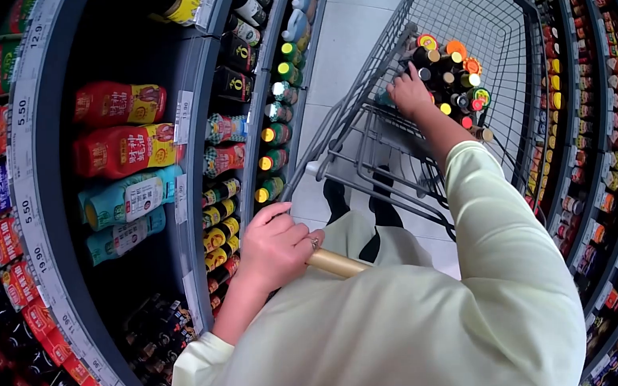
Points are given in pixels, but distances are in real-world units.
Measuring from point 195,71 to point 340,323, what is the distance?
18.70 inches

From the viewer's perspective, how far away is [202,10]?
331mm

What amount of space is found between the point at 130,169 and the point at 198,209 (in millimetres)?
192

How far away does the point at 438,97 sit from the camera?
558mm

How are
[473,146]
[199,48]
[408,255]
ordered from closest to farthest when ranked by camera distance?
[473,146] → [199,48] → [408,255]

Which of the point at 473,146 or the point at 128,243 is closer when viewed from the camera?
the point at 473,146

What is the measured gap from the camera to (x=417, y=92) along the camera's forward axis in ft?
1.402

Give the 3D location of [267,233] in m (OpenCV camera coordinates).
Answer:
(-0.049, 0.047, 0.282)

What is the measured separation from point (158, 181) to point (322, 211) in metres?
0.962

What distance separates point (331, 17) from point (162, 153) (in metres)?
1.158

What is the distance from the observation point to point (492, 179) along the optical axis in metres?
0.213

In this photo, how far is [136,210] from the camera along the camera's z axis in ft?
1.097

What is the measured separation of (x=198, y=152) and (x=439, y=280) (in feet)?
1.494

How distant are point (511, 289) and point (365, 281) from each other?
0.454 ft

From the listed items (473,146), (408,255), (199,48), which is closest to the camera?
(473,146)

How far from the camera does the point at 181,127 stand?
0.398 meters

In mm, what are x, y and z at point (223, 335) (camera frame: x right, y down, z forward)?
(-124, 195, 282)

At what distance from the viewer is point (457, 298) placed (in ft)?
0.538

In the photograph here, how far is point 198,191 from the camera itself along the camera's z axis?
46.8 centimetres

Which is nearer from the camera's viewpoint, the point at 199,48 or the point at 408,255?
the point at 199,48

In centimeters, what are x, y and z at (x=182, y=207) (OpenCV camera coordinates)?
(-26.2, 2.7, 45.5)

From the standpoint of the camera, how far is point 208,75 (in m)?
0.405
